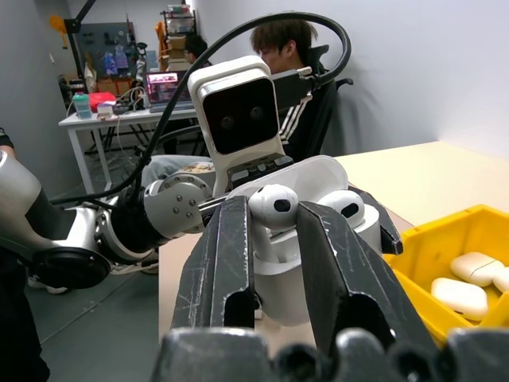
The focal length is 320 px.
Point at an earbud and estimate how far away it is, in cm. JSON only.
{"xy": [343, 200], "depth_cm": 11.6}
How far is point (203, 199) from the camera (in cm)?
25.6
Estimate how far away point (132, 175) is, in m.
0.254
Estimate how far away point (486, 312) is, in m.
0.295
